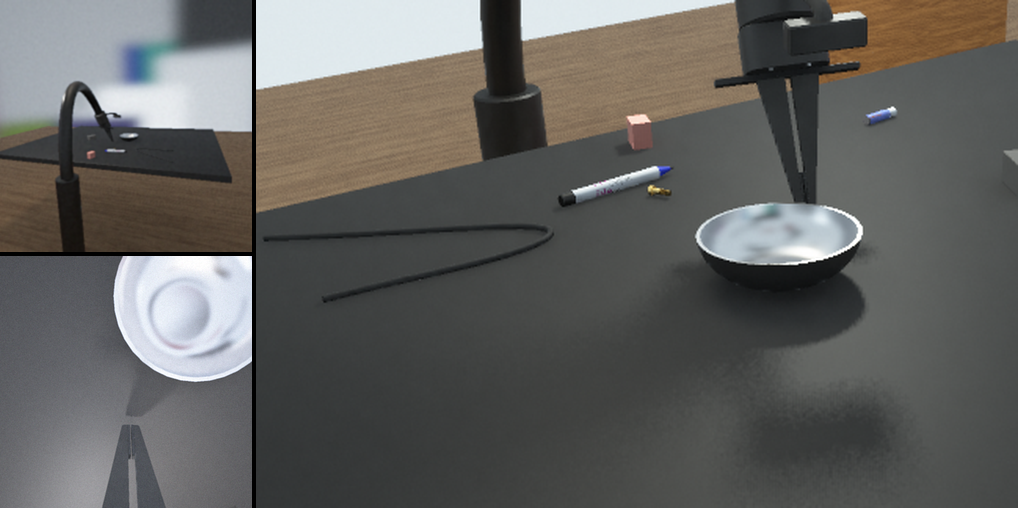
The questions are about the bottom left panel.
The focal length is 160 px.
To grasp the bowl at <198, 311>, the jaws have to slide right.
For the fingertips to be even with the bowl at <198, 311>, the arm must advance 2.3 in.
